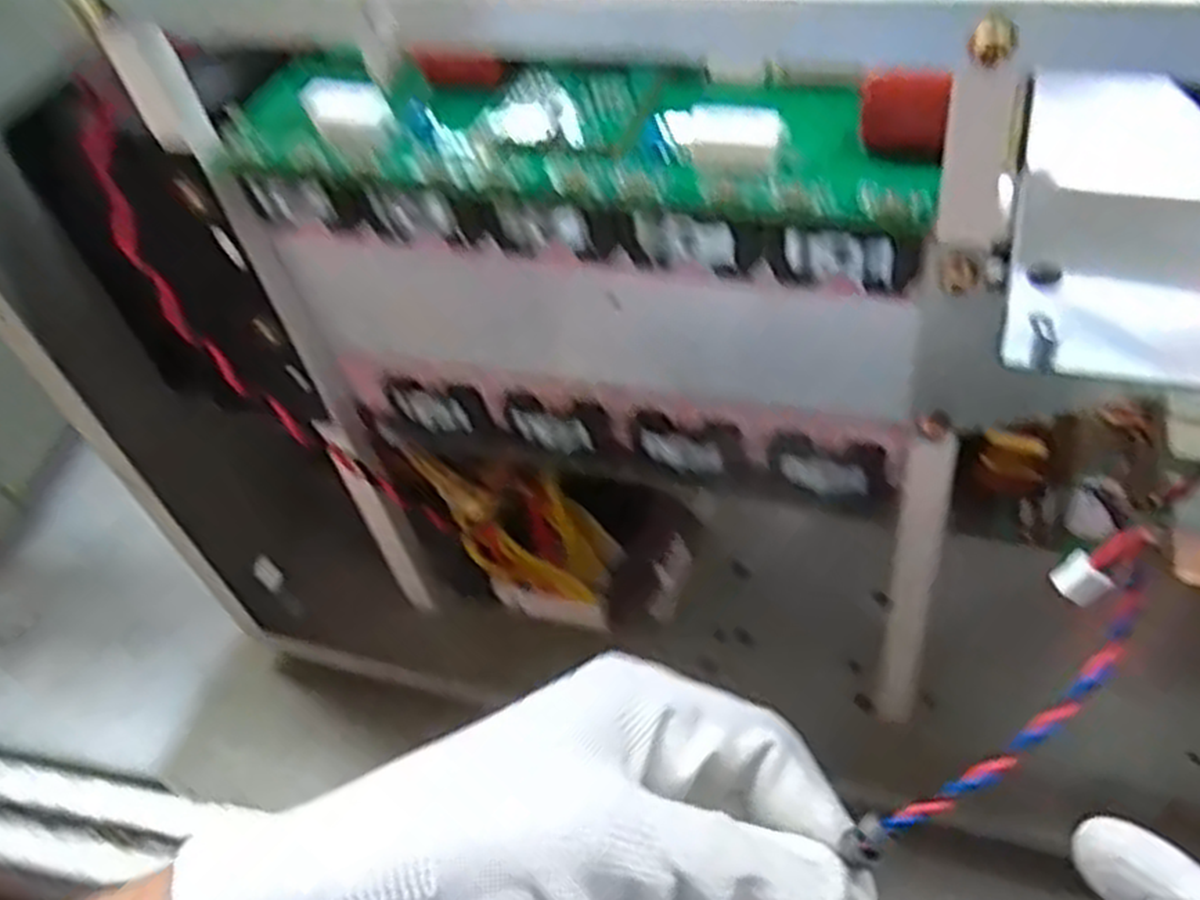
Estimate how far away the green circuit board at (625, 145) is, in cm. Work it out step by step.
Opposite edges: (239, 105), (940, 167)
True span ~ 19.3 cm
Span in the image = sqrt((940 - 239)**2 + (167 - 105)**2) = 704 px
Focal length ~ 960 px
Depth = focal length * true span / span in the image = 960 * 19.3 / 704 = 26.3 cm
